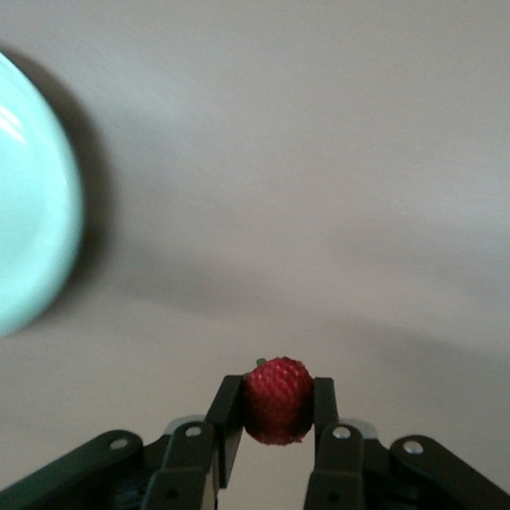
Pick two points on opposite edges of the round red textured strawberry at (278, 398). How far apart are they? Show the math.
Actual size ≈ 3.0 cm
Edge pixels: (278, 358), (278, 444)
Apparent size = 444 - 358 = 86 px
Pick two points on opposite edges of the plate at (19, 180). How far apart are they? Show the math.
Actual size ≈ 15.6 cm
Edge pixels: (21, 72), (21, 327)
Apparent size = 327 - 72 = 255 px
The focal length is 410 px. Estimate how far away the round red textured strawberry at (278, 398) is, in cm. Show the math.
Distance = focal length · actual size / apparent size = 410 · 3.0 / 86 = 14.3 cm
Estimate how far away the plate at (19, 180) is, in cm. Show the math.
Distance = focal length · actual size / apparent size = 410 · 15.6 / 255 = 25.1 cm
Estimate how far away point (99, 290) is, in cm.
28.1
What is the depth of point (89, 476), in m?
0.096
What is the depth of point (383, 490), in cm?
10.6
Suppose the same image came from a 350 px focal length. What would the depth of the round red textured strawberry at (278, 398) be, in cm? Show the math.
Distance = focal length · actual size / apparent size = 350 · 3.0 / 86 = 12.2 cm
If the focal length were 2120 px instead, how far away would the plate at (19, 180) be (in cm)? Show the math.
Distance = focal length · actual size / apparent size = 2120 · 15.6 / 255 = 129.7 cm
